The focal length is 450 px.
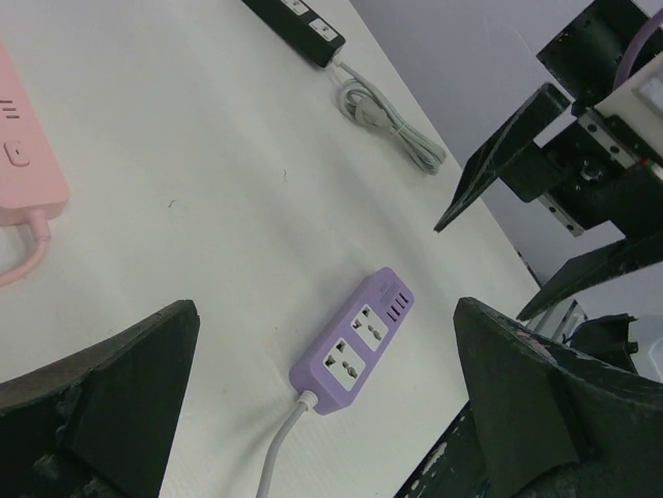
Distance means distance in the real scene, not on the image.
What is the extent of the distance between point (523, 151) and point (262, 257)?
0.23m

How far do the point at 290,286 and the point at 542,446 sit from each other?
332 mm

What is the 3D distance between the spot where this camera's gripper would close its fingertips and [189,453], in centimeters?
20.9

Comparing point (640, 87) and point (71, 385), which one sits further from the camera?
point (640, 87)

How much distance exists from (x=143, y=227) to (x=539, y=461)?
32.8cm

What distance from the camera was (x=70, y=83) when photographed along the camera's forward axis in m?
0.37

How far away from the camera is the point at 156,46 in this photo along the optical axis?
0.45 meters

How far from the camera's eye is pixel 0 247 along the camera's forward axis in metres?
0.28

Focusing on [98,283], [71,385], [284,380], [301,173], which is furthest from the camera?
[301,173]

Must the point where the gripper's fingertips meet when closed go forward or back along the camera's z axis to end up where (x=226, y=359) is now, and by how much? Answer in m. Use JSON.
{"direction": "forward", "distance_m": 0.192}

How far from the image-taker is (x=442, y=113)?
811mm

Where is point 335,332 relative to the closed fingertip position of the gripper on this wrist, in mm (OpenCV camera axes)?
(5, 51, 230)

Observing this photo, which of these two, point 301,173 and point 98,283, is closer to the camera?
point 98,283

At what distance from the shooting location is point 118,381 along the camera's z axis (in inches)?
3.65

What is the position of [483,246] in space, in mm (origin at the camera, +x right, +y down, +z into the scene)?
(223, -4, 657)

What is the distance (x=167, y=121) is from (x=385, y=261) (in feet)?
0.88

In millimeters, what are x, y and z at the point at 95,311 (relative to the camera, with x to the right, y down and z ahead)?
(-160, 42, 301)

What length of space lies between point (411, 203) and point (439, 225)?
0.26m

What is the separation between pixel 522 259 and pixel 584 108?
470mm

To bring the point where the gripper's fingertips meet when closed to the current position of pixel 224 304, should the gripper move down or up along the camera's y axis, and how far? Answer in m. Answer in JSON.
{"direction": "down", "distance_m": 0.026}

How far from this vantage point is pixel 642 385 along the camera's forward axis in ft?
0.26

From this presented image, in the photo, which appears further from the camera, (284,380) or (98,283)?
(284,380)

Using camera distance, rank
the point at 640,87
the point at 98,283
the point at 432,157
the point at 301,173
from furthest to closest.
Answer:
the point at 432,157 > the point at 301,173 > the point at 98,283 > the point at 640,87

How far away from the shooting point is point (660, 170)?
0.903ft

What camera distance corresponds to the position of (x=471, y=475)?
0.44 m

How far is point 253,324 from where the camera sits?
0.37 metres

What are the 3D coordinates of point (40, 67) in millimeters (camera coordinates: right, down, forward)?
(-235, -146, 359)
